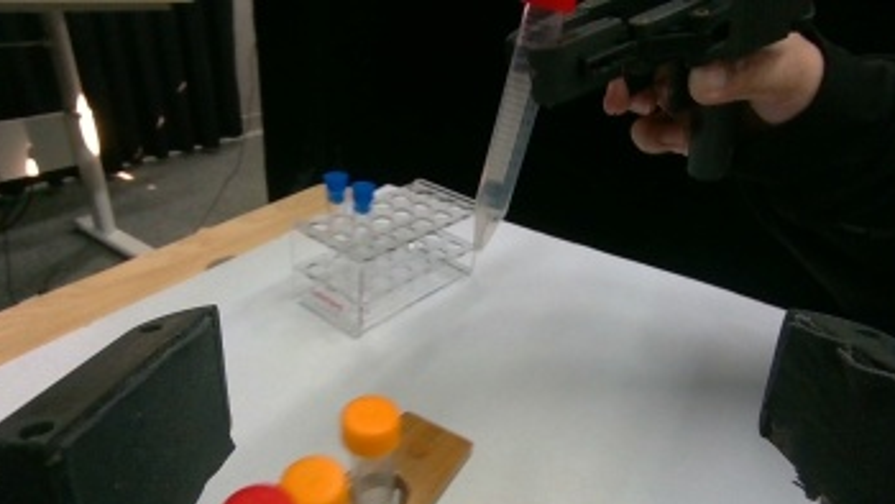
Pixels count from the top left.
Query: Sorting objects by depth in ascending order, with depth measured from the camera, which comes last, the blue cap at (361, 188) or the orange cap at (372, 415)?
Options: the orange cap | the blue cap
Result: the blue cap
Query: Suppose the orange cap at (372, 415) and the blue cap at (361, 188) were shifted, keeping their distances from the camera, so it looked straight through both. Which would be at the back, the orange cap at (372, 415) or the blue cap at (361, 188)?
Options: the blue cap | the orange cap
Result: the blue cap
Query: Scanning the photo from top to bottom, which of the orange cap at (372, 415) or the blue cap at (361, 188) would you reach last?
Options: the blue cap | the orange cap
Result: the orange cap
